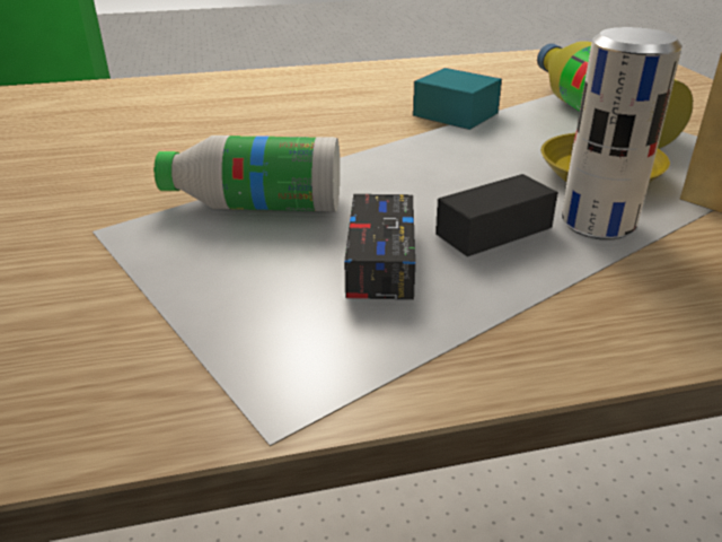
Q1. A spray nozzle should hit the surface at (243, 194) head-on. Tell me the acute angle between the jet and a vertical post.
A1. Approx. 79°

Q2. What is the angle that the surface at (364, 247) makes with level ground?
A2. Approx. 0°

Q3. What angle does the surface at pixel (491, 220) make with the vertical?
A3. Approx. 0°

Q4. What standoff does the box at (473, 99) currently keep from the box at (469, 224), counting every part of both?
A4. Approx. 6.6 in

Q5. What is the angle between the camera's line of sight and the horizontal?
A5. Approx. 33°

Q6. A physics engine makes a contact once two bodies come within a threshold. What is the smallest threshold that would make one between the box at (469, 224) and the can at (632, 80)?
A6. Approx. 0.3 in

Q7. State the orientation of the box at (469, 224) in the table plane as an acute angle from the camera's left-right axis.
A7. Approx. 31°

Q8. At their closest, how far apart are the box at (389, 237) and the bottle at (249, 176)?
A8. Approx. 0.6 in

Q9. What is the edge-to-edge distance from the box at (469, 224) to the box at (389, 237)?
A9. Approx. 0.6 in

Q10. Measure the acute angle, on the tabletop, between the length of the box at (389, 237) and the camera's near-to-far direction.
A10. Approx. 3°

